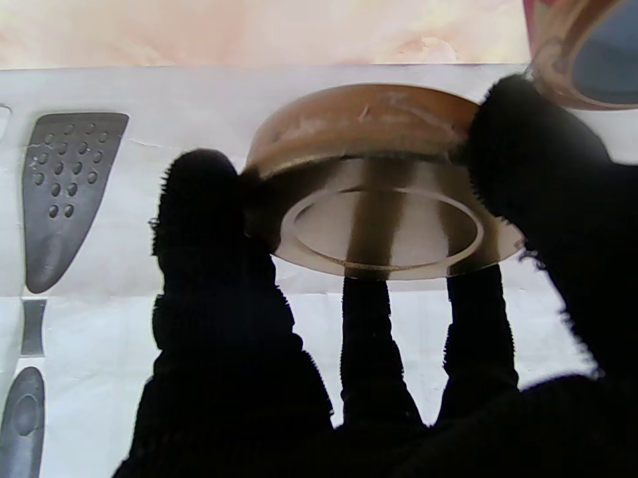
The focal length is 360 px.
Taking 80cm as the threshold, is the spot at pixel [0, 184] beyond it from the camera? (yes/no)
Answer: no
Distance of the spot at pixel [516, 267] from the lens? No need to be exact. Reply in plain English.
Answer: The spot at pixel [516, 267] has a depth from the camera of 33cm.
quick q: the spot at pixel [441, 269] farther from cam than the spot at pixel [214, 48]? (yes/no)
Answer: no
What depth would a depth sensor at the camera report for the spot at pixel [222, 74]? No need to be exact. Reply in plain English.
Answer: In this image, the depth of the spot at pixel [222, 74] is roughly 36cm.
